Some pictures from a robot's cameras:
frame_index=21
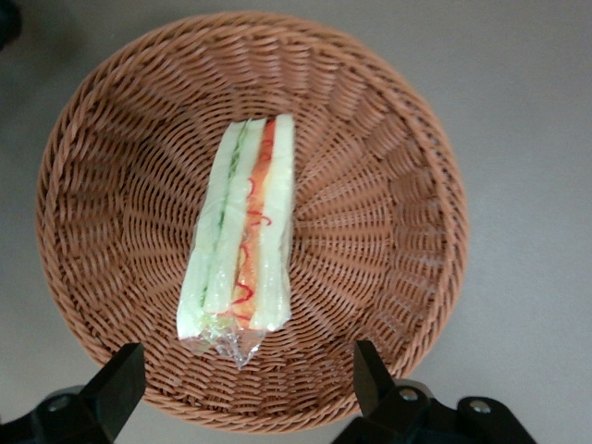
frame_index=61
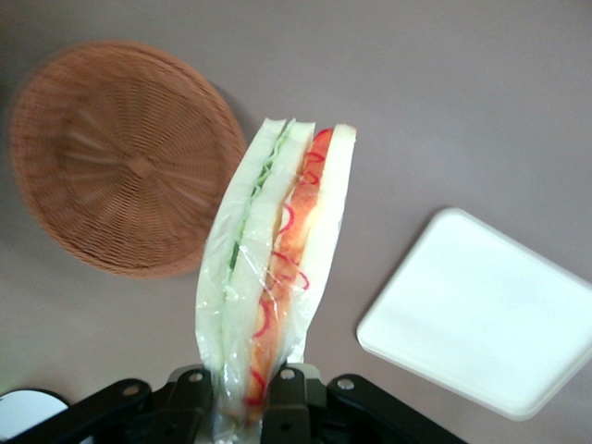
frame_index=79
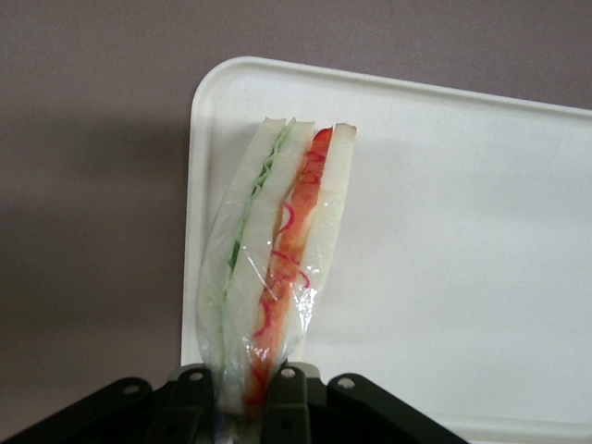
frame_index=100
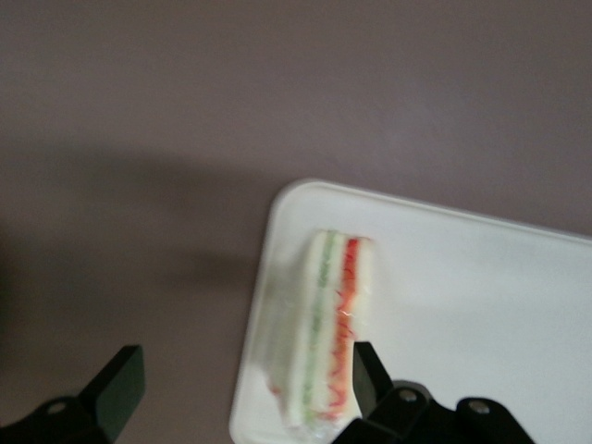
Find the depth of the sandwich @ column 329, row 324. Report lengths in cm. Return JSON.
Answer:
{"result_cm": 27.5}
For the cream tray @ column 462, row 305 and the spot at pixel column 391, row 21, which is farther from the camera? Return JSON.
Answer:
{"result": "cream tray @ column 462, row 305"}
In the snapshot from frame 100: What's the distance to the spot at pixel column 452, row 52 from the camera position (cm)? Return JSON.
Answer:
{"result_cm": 28.8}
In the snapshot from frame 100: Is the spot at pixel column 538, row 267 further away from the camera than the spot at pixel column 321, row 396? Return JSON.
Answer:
{"result": true}
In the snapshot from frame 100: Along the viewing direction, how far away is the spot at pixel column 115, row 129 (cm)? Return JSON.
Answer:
{"result_cm": 28.9}
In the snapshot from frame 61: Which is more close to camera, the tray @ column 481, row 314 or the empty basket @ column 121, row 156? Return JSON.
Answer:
{"result": "empty basket"}
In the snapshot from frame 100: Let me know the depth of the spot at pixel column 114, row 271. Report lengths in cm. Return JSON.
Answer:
{"result_cm": 31.1}
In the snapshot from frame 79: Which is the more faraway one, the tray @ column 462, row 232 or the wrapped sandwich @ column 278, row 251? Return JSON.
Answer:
{"result": "tray"}
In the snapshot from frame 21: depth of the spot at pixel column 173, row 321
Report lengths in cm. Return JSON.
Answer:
{"result_cm": 30.1}
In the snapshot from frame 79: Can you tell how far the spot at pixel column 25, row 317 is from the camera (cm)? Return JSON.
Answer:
{"result_cm": 26.1}
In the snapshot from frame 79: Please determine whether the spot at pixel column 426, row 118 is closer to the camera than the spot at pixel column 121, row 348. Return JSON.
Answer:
{"result": true}
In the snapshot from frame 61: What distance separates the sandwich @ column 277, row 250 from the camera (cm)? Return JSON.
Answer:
{"result_cm": 12.9}
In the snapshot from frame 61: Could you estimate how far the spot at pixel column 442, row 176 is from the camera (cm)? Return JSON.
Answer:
{"result_cm": 51.5}
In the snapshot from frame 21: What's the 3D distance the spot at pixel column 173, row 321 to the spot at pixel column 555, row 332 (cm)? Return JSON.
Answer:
{"result_cm": 32.5}
